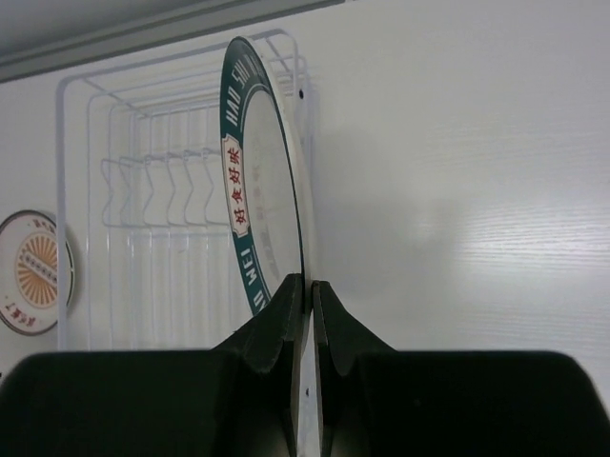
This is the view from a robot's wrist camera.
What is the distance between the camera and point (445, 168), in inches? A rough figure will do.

That's 16 in.

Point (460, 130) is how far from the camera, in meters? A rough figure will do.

That's 0.40 m.

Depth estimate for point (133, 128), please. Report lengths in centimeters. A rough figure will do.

Roughly 54 cm.

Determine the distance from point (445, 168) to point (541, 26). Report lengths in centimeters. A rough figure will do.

~17 cm

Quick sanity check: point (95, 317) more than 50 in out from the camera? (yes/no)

No

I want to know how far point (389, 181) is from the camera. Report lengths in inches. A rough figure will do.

Its depth is about 17 in.

